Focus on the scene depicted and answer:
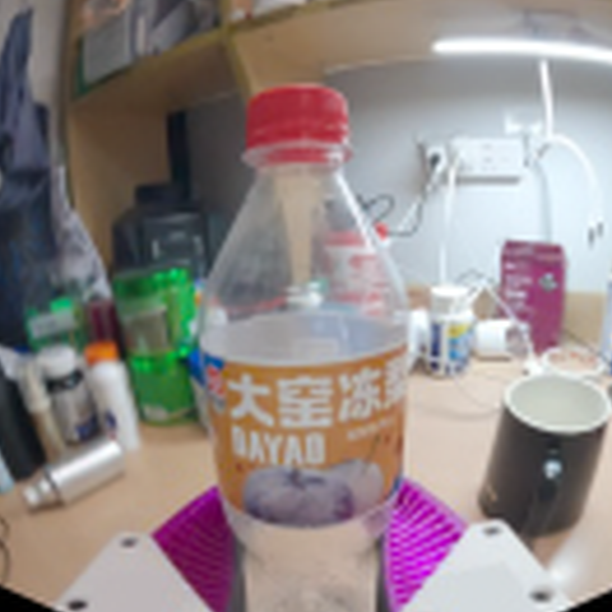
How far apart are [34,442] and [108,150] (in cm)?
55.5

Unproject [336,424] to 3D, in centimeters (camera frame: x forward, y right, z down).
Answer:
(8.3, 0.6, 2.5)

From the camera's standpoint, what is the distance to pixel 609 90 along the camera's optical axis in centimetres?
50.2

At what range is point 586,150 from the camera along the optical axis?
569 millimetres

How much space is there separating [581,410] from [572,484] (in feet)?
0.233

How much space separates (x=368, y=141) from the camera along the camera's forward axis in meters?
0.742

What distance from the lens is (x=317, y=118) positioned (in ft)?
0.288

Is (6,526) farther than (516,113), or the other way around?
(516,113)

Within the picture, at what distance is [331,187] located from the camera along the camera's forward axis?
0.091 m

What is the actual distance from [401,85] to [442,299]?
45.4cm

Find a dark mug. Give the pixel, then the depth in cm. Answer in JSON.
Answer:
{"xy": [549, 452], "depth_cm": 21.9}

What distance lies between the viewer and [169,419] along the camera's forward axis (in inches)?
17.66

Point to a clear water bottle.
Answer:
(299, 377)

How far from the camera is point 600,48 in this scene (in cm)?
28.9

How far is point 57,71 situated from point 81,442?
0.671m

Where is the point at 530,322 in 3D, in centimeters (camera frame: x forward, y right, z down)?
(53.3, 33.1, 2.3)

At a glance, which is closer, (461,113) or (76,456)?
(76,456)

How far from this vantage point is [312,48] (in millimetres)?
488

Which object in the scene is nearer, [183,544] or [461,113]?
[183,544]
